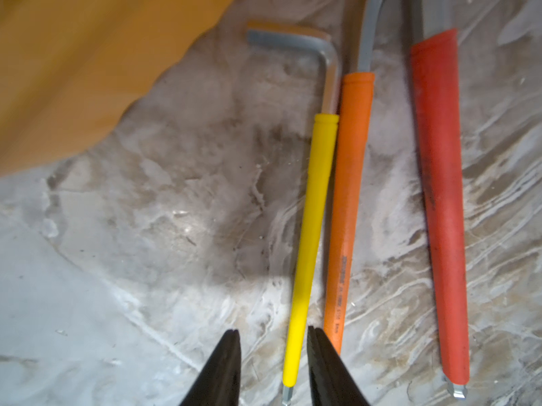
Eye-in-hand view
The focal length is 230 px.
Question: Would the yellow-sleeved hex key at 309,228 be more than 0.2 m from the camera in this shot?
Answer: no

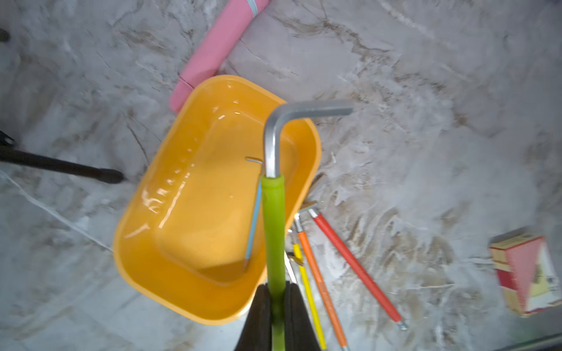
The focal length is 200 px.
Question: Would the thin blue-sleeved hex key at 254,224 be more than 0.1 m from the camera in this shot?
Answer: yes

